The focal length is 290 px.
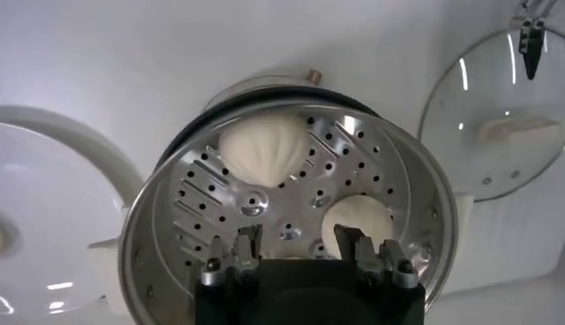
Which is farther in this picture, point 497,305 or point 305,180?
point 497,305

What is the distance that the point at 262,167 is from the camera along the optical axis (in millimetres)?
228

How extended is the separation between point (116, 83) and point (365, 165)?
0.329 metres

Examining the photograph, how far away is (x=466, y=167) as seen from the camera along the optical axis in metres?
0.498

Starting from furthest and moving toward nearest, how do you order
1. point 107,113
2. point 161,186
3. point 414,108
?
point 414,108, point 107,113, point 161,186

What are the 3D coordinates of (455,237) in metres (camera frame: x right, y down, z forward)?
(0.155, 0.067, 0.261)

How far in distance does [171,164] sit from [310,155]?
135 mm

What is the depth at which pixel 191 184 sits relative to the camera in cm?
28.7

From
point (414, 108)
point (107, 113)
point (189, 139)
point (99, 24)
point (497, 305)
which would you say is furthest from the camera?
point (497, 305)

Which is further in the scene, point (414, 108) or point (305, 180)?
point (414, 108)

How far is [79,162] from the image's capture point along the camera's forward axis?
38.8cm

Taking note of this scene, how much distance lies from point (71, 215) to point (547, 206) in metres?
0.849

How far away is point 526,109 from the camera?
1.546 ft

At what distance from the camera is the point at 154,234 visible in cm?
28.4

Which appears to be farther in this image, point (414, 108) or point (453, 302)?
point (453, 302)

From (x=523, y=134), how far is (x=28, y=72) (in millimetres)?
705

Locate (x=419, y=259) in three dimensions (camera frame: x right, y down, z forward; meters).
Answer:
(0.144, 0.102, 0.308)

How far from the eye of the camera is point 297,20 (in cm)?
37.5

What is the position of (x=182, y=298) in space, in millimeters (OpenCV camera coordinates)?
(-115, 150, 319)

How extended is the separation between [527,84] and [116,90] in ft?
2.005

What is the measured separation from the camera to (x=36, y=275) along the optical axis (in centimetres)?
45.8

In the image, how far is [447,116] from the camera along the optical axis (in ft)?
1.496

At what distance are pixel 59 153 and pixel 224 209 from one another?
256mm
